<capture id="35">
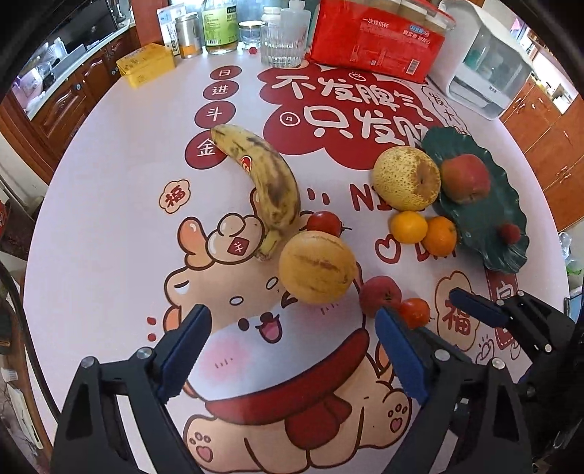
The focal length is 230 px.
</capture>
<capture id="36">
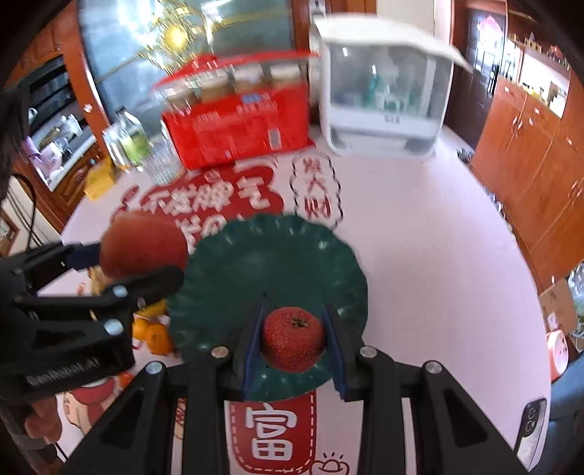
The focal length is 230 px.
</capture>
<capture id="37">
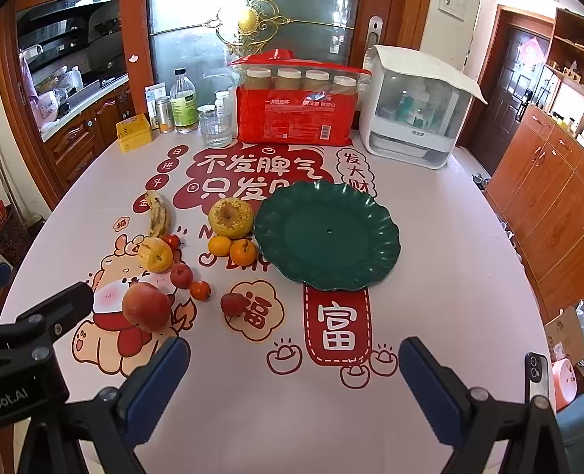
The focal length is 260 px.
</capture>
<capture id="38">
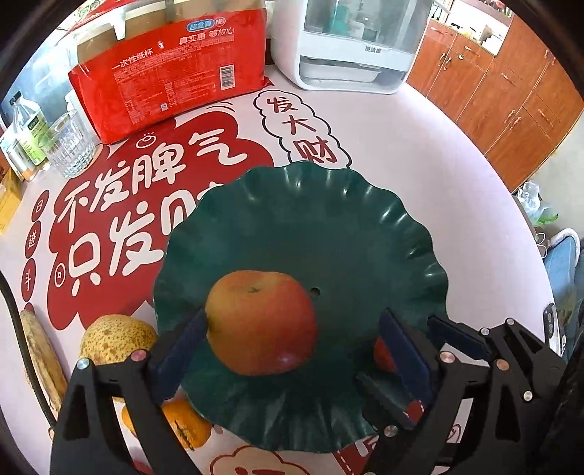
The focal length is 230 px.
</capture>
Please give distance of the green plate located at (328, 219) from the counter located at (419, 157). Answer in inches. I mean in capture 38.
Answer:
8.1
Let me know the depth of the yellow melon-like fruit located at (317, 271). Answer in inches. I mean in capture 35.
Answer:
5.2
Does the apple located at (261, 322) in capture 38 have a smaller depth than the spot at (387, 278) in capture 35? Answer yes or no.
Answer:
Yes
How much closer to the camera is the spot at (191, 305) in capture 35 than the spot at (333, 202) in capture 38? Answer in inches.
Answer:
1.3
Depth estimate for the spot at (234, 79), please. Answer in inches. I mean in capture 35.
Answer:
10.9
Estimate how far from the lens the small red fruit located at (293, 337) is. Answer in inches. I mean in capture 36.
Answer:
3.6
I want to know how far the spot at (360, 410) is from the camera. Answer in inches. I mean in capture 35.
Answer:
5.8
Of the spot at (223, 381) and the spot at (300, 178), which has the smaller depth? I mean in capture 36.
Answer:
spot at (223, 381)
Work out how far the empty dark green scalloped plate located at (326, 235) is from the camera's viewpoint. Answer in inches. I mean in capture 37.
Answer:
16.7
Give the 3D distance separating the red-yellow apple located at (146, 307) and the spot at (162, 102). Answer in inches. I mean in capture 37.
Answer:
24.5
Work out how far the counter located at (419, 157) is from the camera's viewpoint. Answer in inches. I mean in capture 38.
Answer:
10.8
